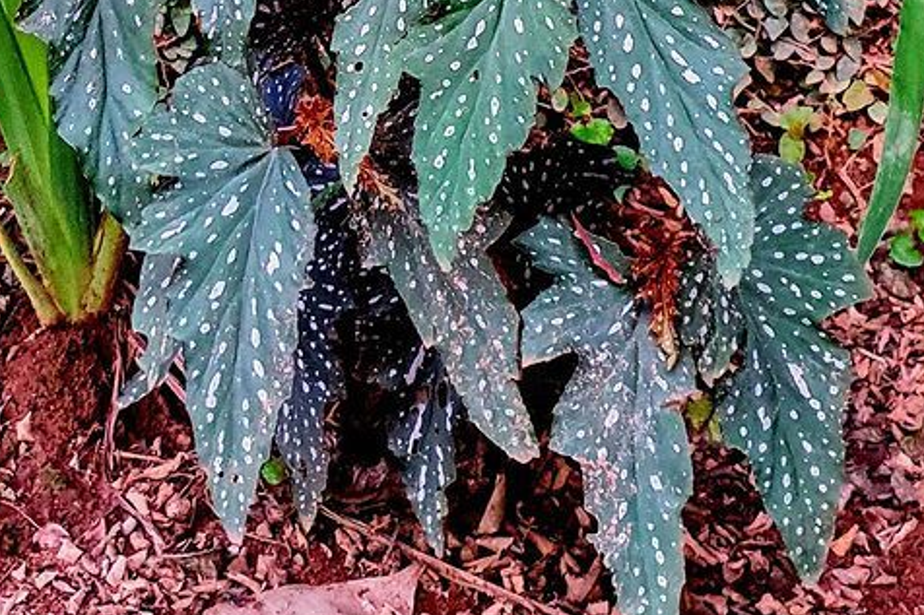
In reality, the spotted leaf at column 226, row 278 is 6.4 cm wide.
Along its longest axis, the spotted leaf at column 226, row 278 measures 18.6 cm.
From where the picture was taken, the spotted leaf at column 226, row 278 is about 77.8 cm away.
